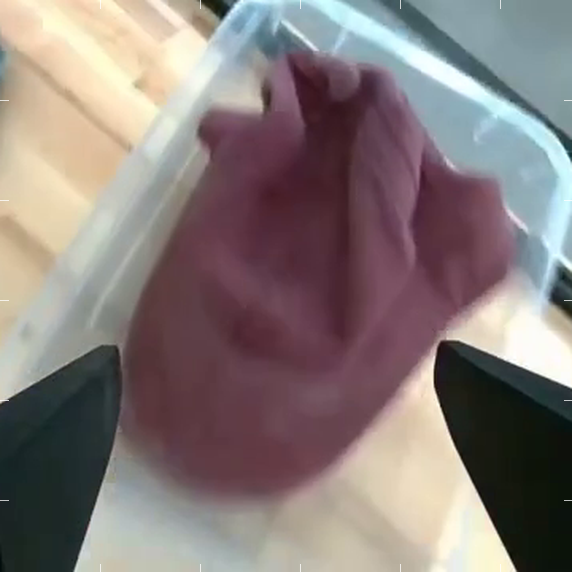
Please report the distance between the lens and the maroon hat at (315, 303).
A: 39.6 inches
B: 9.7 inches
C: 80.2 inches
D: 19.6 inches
B
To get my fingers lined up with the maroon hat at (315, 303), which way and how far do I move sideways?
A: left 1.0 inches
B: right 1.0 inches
B
